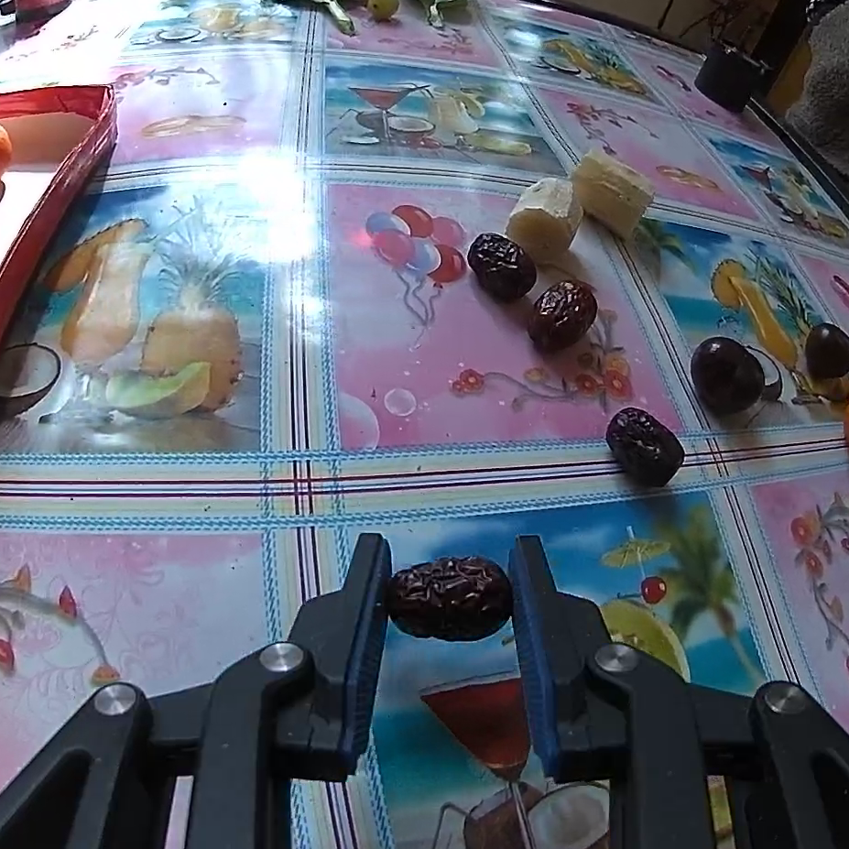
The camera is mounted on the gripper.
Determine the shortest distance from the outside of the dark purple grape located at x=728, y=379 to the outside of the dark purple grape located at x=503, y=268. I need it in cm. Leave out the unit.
7
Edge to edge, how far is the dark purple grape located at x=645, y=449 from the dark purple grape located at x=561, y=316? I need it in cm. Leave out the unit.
3
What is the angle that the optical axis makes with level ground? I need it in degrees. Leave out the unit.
57
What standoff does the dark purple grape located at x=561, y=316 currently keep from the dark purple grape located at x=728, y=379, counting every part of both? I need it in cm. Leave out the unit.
4
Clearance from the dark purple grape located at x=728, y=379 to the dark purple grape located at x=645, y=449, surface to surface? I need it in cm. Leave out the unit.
4
